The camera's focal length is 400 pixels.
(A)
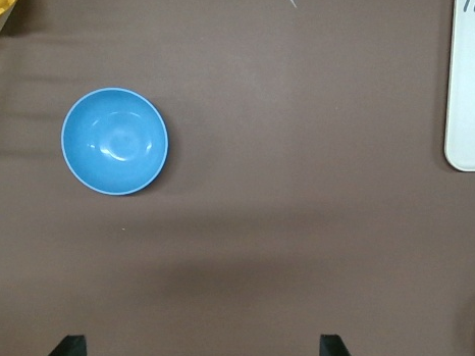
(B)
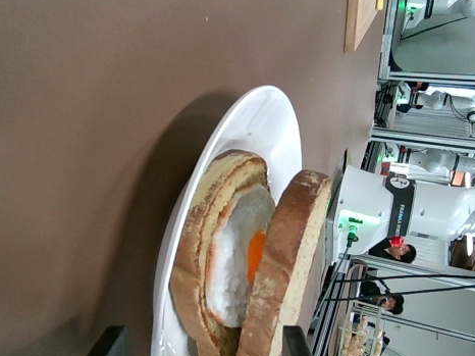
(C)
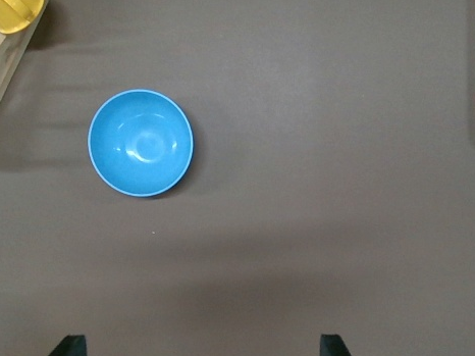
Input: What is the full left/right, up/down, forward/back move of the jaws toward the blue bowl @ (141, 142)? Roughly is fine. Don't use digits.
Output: four inches left / four inches up / fifteen inches forward
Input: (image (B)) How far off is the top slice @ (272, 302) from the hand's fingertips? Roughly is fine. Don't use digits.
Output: two inches
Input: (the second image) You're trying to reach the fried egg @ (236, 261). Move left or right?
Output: right
